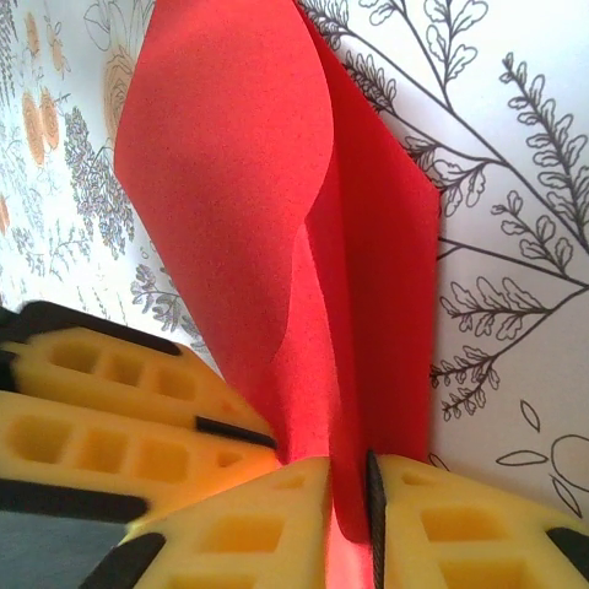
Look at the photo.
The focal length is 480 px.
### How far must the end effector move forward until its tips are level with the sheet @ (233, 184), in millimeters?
50 mm.

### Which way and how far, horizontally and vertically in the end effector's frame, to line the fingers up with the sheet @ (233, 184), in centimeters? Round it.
Left: 3 cm, up: 5 cm.

